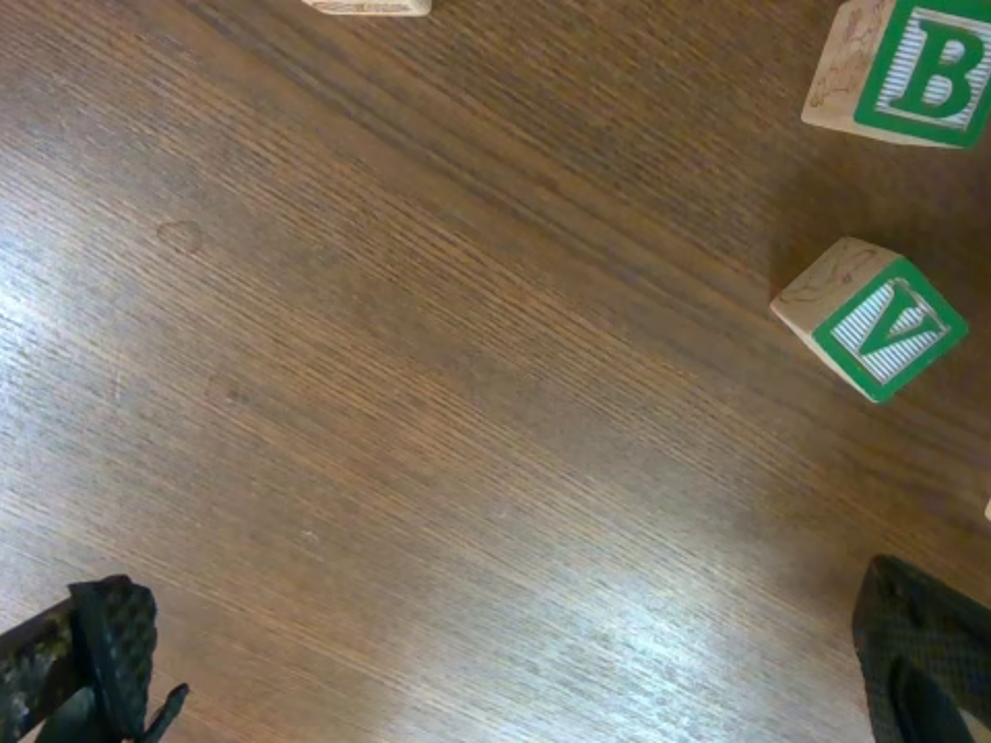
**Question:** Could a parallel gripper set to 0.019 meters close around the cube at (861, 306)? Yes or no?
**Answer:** No

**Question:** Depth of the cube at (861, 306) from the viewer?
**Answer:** About 17 centimeters

